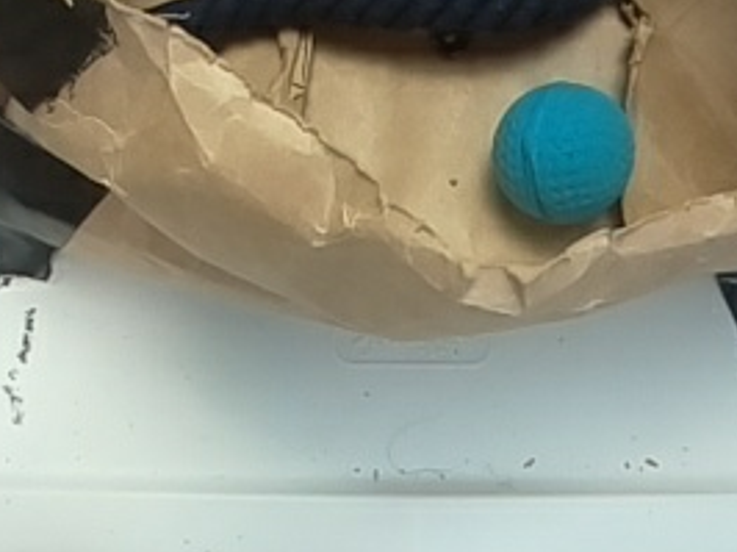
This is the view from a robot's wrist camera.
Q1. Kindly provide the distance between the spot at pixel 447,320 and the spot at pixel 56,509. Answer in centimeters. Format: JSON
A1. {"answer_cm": 16}

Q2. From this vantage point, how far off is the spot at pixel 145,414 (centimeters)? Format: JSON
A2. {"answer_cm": 27}

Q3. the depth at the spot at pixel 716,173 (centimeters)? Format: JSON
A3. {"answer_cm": 29}

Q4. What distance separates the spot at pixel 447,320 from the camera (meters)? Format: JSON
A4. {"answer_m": 0.16}

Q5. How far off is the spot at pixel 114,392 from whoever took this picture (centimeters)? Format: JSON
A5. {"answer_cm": 27}

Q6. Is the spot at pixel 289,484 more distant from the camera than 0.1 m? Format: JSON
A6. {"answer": true}

